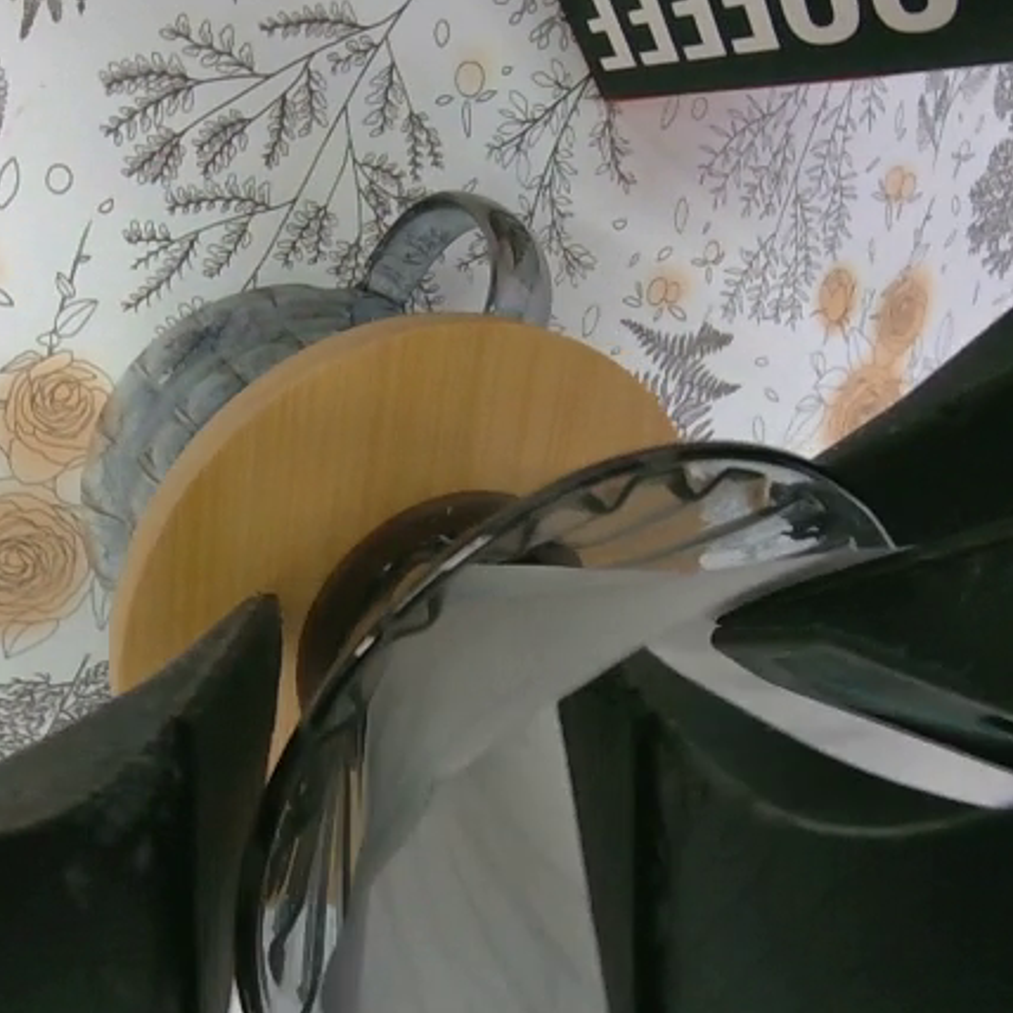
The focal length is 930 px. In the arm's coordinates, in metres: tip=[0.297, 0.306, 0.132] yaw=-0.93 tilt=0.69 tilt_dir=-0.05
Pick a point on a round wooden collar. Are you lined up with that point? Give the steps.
Round wooden collar: at (396, 413)
Where the gripper would land, going straight down: (413, 619)
Error right in the picture: about 0.009 m
Error up in the picture: about 0.028 m
Picture right, in the arm's axes = (cos(yaw), sin(yaw)) = (cos(-0.93), sin(-0.93)) = (0.598, -0.802)
Picture up, in the arm's axes = (-sin(yaw), cos(yaw)) = (0.802, 0.598)
Move = error right * picture right + error up * picture up = 0.009 * (0.598, -0.802) + 0.028 * (0.802, 0.598) = (0.028, 0.010) m
Goal = tip + move = (0.297, 0.306) + (0.028, 0.010) = (0.325, 0.316) m
Distance to move = sqrt(0.028^2 + 0.010^2) = 0.030 m
Lined up (within 0.02 m)? 0.030 >= 0.02, so no
